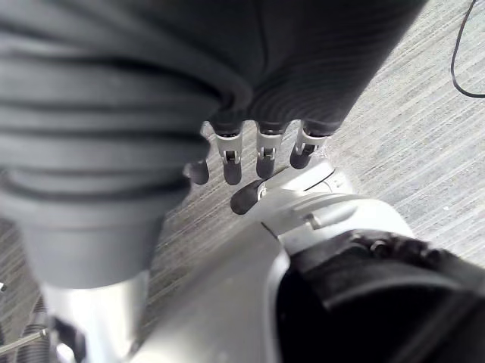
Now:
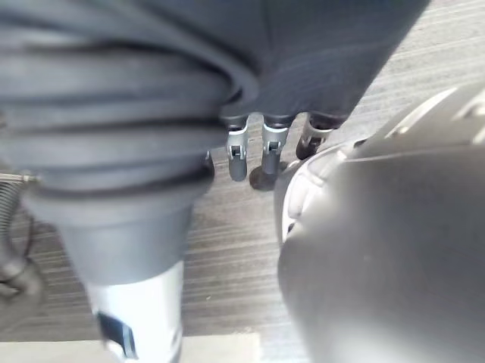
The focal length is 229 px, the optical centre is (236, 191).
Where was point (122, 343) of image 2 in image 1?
moved
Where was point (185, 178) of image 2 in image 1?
on the gripper
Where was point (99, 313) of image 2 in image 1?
on the gripper
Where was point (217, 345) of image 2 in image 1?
out of view
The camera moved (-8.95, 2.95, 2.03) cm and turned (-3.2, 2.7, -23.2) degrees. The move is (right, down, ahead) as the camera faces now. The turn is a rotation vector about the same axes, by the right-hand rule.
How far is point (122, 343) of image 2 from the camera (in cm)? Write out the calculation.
Match in image 1: it moved, so can't triangulate
Estimated depth ≈ 6.8 cm
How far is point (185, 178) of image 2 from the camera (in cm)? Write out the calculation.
Match in image 1: it moves with the camera, so can't triangulate
Estimated depth ≈ 6.1 cm
